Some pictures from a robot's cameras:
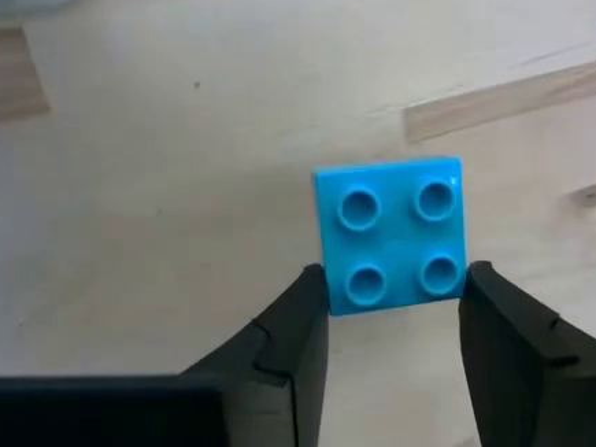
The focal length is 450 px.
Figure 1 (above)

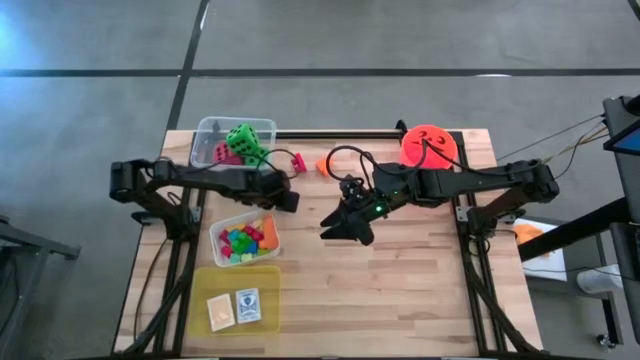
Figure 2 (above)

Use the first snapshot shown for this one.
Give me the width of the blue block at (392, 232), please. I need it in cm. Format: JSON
{"result_cm": 3.1}
